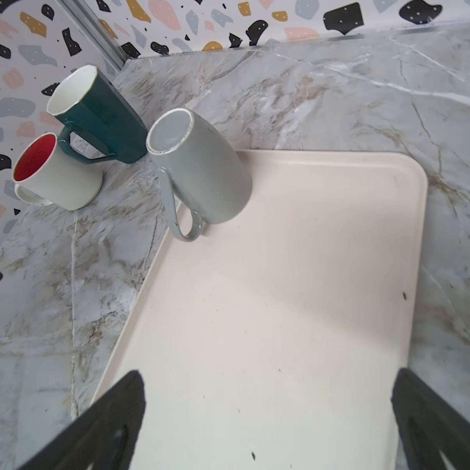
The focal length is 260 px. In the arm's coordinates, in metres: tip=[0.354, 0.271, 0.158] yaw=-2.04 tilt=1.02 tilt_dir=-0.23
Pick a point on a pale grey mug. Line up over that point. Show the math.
Pale grey mug: pixel (202, 173)
Where the gripper would land: (331, 388)
Offset right in the picture ≈ -0.091 m
Offset up in the picture ≈ 0.166 m
Picture right, in the arm's axes = (cos(yaw), sin(yaw)) = (cos(-2.04), sin(-2.04)) = (-0.452, -0.892)
Picture up, in the arm's axes = (-sin(yaw), cos(yaw)) = (0.892, -0.452)
Move = offset right × picture right + offset up × picture up = -0.091 × (-0.452, -0.892) + 0.166 × (0.892, -0.452) = (0.189, 0.006) m
New position = tip + move = (0.354, 0.271) + (0.189, 0.006) = (0.543, 0.277) m
Distance to move = √(0.189² + 0.006²) = 0.189 m
Lined up before the move (within 0.02 m)? 0.189 ≥ 0.02, so no
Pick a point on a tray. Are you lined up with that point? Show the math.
Tray: pixel (265, 338)
Where the gripper would land: (331, 388)
Offset right in the picture ≈ -0.055 m
Offset up in the picture ≈ 0.037 m
Picture right, in the arm's axes = (cos(yaw), sin(yaw)) = (cos(-2.04), sin(-2.04)) = (-0.452, -0.892)
Picture up, in the arm's axes = (-sin(yaw), cos(yaw)) = (0.892, -0.452)
Move = offset right × picture right + offset up × picture up = -0.055 × (-0.452, -0.892) + 0.037 × (0.892, -0.452) = (0.058, 0.032) m
New position = tip + move = (0.354, 0.271) + (0.058, 0.032) = (0.412, 0.303) m
Distance to move = √(0.058² + 0.032²) = 0.066 m
Lined up (within 0.02 m)? 0.066 ≥ 0.02, so no
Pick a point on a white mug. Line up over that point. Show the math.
White mug: pixel (64, 181)
Where the gripper would land: (331, 388)
Offset right in the picture ≈ -0.346 m
Offset up in the picture ≈ 0.242 m
Picture right, in the arm's axes = (cos(yaw), sin(yaw)) = (cos(-2.04), sin(-2.04)) = (-0.452, -0.892)
Picture up, in the arm's axes = (-sin(yaw), cos(yaw)) = (0.892, -0.452)
Move = offset right × picture right + offset up × picture up = -0.346 × (-0.452, -0.892) + 0.242 × (0.892, -0.452) = (0.372, 0.199) m
New position = tip + move = (0.354, 0.271) + (0.372, 0.199) = (0.726, 0.470) m
Distance to move = √(0.372² + 0.199²) = 0.422 m
Lined up before the move (within 0.02 m)? 0.422 ≥ 0.02, so no
